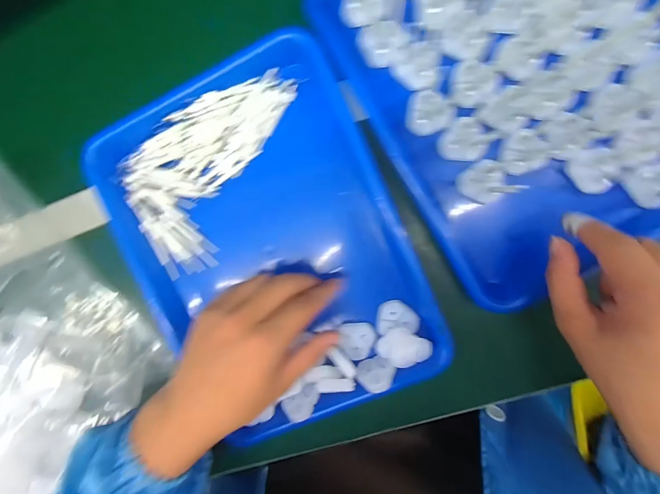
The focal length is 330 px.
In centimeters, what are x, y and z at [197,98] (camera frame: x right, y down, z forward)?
(-12.2, -13.6, 29.9)

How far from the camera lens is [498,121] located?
10.90 inches

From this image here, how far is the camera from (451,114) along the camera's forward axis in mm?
281

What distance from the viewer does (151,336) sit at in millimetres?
319

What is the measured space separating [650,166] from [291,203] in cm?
31.2

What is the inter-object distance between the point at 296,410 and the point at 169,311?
0.160m

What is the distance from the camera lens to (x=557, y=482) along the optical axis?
0.280 meters

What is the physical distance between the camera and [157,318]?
0.322 meters

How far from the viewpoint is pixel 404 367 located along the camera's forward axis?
303 mm

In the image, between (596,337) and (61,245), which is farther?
(61,245)

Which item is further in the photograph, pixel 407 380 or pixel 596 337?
pixel 407 380

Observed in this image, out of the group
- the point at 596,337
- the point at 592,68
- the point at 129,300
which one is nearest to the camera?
the point at 596,337

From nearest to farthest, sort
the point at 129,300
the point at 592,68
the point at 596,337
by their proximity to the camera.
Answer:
the point at 596,337, the point at 592,68, the point at 129,300

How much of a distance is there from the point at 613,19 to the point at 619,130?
3.29 inches

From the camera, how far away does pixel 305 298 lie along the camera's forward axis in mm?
273

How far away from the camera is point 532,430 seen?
333 millimetres

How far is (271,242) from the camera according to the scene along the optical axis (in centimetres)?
33.1

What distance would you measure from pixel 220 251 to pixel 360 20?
24.6 cm

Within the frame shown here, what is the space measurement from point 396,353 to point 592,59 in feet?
0.952

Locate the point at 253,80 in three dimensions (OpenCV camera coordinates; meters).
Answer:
(-0.070, -0.152, 0.299)

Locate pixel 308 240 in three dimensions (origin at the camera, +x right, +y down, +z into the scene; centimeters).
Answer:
(-2.2, -0.7, 33.2)

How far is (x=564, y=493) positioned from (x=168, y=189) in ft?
1.446
